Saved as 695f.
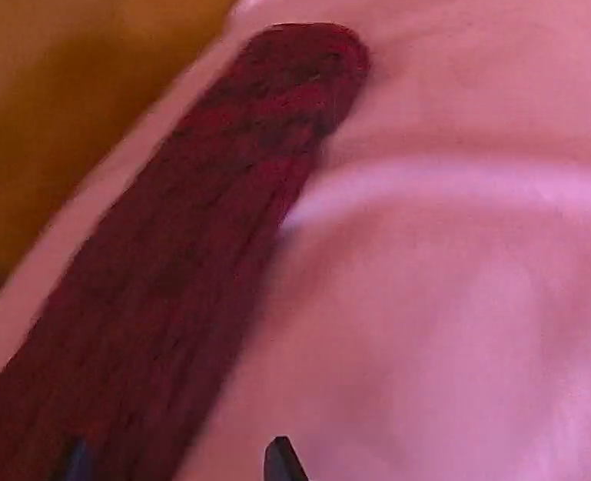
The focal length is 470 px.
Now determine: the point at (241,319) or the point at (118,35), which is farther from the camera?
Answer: the point at (118,35)
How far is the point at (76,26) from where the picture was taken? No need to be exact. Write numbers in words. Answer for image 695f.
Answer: thirty-five centimetres
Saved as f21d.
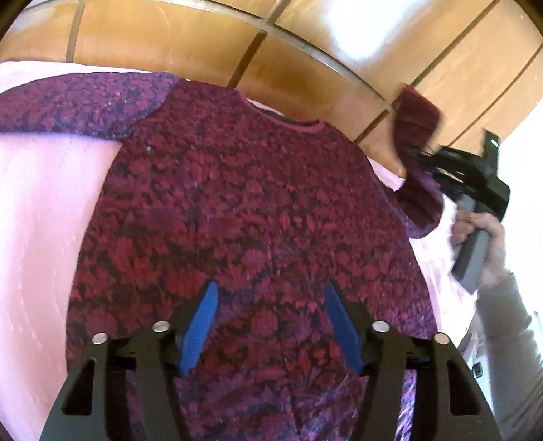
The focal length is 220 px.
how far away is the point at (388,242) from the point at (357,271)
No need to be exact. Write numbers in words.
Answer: ten centimetres
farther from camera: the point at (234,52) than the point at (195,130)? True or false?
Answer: true
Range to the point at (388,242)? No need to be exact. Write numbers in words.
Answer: twenty-seven centimetres
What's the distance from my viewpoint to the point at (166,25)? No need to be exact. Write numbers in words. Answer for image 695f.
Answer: forty-one centimetres
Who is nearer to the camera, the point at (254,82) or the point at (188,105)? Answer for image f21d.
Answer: the point at (188,105)
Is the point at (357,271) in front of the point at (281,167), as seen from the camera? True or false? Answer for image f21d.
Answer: true
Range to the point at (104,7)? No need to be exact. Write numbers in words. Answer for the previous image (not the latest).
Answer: thirty-seven centimetres
